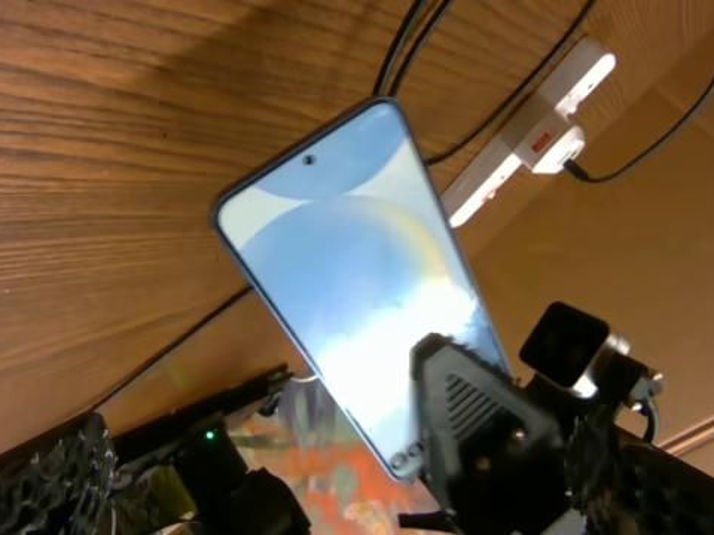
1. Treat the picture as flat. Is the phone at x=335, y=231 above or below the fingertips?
above
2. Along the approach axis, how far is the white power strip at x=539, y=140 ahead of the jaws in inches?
13.4
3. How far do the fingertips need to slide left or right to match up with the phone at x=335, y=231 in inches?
0.2 left
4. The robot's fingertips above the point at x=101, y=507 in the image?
yes
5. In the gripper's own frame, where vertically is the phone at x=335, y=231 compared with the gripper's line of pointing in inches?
0.4 up
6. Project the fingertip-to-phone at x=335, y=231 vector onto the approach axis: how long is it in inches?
3.5
